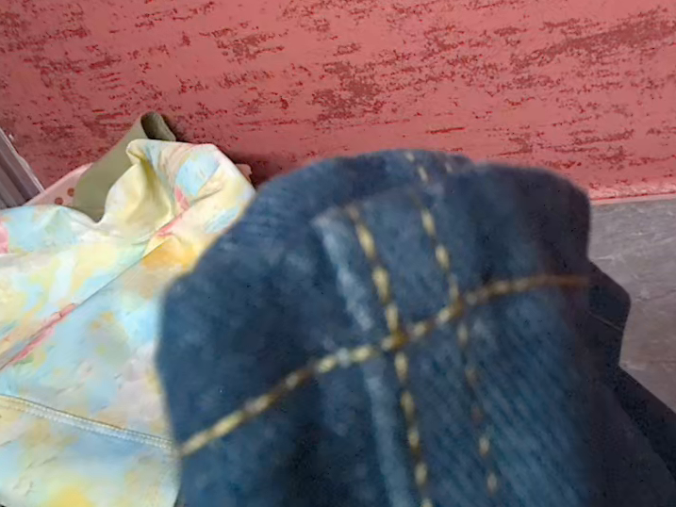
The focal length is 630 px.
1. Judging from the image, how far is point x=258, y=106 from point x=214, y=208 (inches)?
5.1 in
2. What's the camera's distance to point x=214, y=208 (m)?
0.518 m
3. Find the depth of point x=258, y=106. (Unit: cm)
60.6 cm
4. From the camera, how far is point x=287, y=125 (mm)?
608 mm
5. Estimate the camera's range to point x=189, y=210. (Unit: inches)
20.6 in
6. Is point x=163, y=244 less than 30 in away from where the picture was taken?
yes
